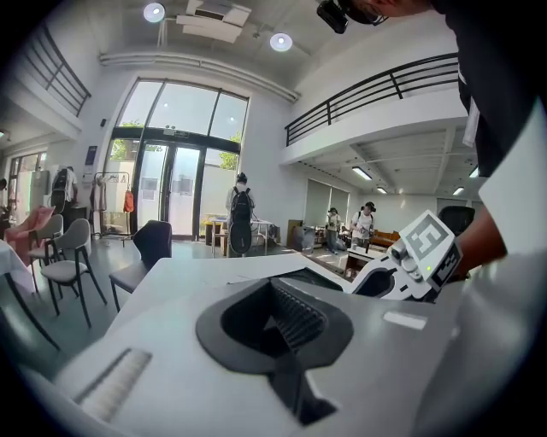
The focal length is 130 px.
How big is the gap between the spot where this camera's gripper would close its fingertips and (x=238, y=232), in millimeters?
1985

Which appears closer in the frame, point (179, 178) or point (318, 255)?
point (179, 178)

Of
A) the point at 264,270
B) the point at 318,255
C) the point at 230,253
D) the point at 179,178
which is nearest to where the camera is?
the point at 264,270

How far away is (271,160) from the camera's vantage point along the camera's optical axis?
379.6cm

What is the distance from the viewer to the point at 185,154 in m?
2.834

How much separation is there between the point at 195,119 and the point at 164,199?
7.580 ft

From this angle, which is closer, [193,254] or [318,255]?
[193,254]

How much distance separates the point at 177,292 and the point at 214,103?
15.200 ft

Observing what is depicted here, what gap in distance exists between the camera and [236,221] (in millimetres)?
1986

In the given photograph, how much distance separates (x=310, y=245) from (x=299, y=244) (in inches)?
17.14

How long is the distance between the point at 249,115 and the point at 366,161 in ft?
11.466

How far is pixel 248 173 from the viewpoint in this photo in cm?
347.6

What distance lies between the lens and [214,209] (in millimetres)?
3380

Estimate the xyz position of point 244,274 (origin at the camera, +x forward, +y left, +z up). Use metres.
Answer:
(0.501, 0.105, -0.246)

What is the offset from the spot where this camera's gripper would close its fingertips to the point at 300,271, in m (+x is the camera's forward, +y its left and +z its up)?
(0.270, -0.086, -0.125)

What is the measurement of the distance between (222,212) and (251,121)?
2855 mm

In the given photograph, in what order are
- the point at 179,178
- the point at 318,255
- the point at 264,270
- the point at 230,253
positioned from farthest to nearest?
the point at 318,255, the point at 179,178, the point at 230,253, the point at 264,270

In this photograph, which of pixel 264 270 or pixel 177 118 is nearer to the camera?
pixel 264 270

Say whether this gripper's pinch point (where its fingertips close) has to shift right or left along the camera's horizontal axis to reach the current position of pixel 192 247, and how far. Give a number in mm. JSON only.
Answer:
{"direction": "left", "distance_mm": 1891}

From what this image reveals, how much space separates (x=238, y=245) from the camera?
203.7 cm

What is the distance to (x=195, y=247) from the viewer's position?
278.4cm

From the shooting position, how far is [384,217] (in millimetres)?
4554

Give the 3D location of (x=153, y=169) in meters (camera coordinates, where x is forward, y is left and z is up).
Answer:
(2.477, 2.923, 1.149)

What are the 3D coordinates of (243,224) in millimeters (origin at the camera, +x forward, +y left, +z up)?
(2034, 434, -142)

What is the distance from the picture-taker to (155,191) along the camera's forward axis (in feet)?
8.487

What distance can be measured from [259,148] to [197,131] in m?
1.804

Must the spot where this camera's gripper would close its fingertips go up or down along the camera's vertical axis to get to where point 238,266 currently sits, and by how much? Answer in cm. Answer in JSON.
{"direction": "down", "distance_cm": 18.5}
